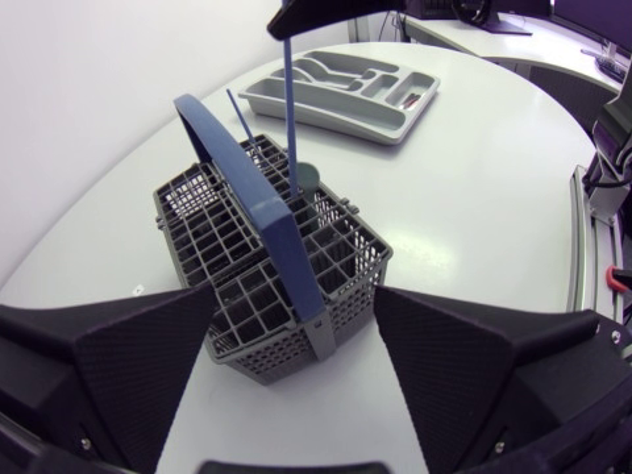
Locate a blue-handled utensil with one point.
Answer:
[289,92]

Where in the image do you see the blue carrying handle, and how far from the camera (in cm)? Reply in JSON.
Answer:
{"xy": [267, 217], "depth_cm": 12.8}

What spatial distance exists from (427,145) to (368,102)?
0.446 ft

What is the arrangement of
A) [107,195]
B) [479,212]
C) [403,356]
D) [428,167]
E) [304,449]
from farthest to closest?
[107,195] → [428,167] → [479,212] → [304,449] → [403,356]

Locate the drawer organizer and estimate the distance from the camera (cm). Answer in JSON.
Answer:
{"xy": [319, 116], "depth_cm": 48.8}

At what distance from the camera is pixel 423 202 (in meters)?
0.39

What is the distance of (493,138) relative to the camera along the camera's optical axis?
1.503ft

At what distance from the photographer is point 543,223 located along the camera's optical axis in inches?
13.34

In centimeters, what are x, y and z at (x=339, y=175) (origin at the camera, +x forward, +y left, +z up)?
(44.5, -3.6, 9.2)

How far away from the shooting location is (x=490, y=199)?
1.240 feet

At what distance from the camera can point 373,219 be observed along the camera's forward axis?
0.39 m

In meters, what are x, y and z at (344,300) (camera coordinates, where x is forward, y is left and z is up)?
(0.215, -0.021, -0.047)

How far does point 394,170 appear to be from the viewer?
0.44 m

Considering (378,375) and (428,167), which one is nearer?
(378,375)

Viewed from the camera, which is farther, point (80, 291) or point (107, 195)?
point (107, 195)

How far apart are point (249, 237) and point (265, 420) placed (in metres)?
0.18

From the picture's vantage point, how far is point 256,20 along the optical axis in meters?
0.75

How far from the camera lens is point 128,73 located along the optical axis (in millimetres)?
516

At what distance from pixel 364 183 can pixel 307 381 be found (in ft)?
0.92

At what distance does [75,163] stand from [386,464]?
2.516ft
